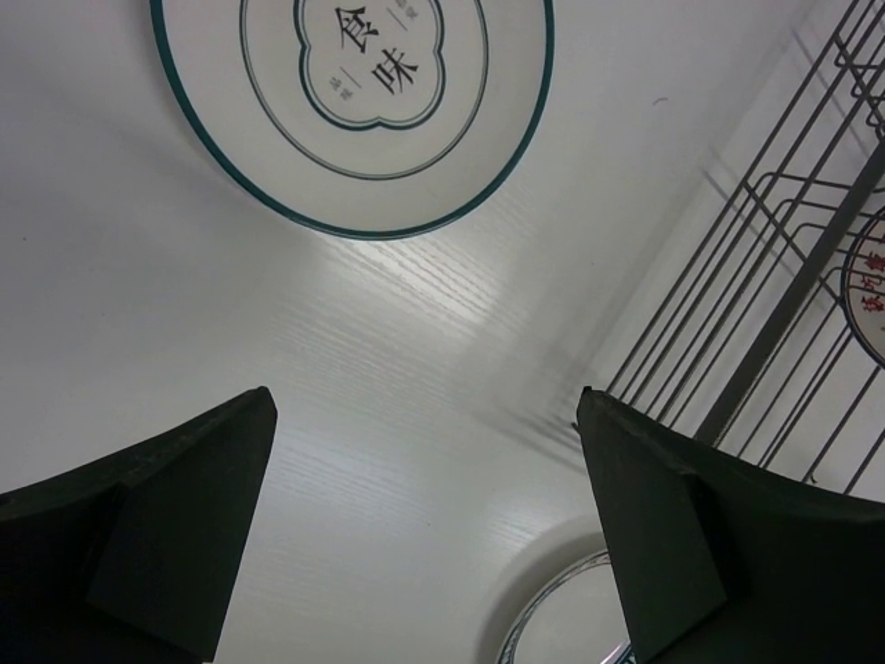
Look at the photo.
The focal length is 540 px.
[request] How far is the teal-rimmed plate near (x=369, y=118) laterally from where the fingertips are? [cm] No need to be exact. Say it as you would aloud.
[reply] Three centimetres left
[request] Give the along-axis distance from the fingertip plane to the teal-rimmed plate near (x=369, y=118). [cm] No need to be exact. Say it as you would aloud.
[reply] Sixteen centimetres
